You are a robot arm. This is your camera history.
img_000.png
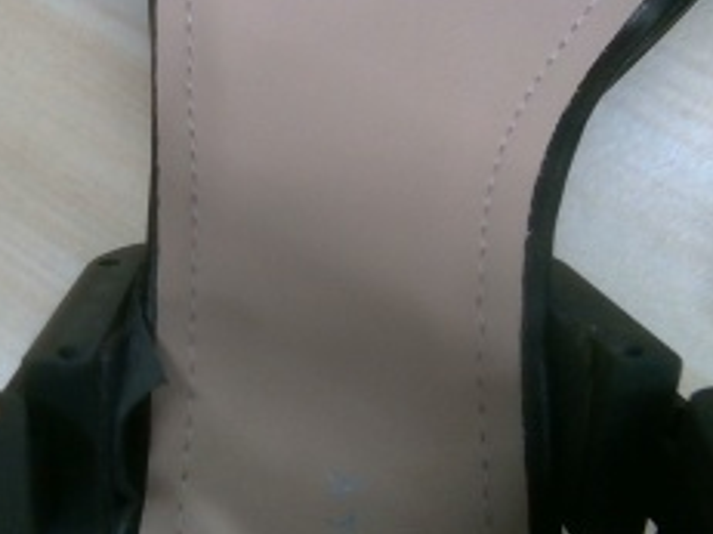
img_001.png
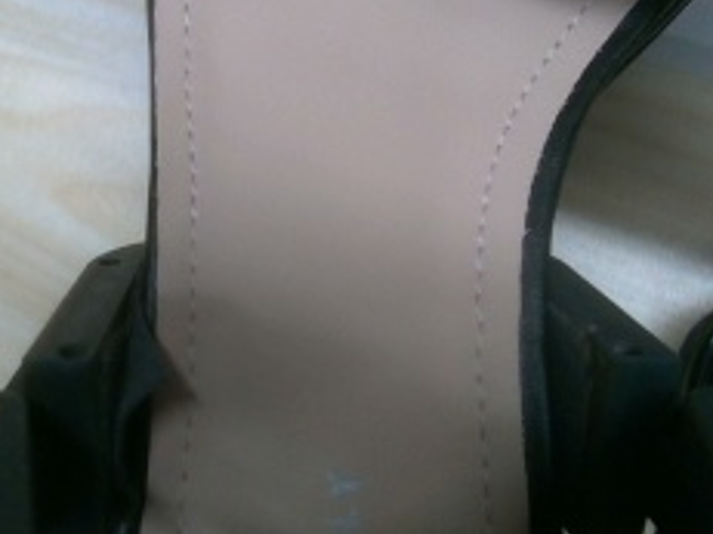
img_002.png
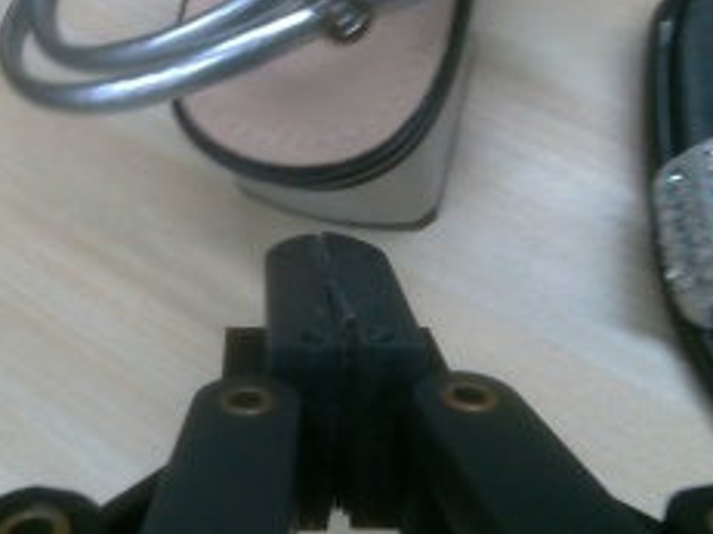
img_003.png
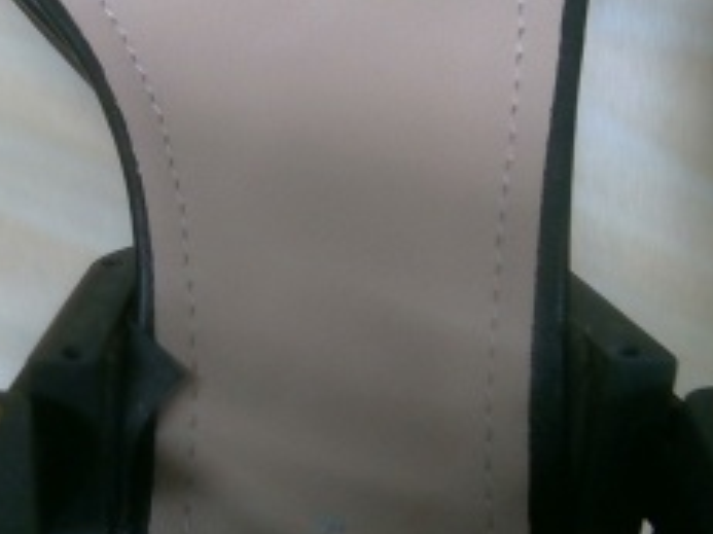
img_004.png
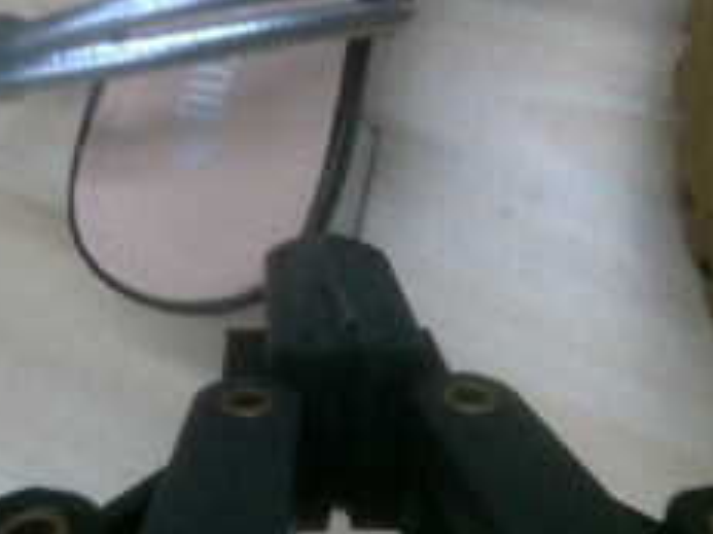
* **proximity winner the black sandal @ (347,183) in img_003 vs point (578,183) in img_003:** the black sandal @ (347,183) in img_003
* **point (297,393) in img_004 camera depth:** 3 inches
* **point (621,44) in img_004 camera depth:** 7 inches
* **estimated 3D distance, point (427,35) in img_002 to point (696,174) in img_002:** 2 inches
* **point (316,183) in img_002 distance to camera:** 5 inches
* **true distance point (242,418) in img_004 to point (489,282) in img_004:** 4 inches
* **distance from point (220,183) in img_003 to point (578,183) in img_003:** 3 inches
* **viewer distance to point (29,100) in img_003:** 5 inches
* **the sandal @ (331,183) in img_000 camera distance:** 3 inches
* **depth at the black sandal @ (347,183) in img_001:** 3 inches
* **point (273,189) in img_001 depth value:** 3 inches
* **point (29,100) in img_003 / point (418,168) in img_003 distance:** 4 inches
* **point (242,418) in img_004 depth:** 3 inches
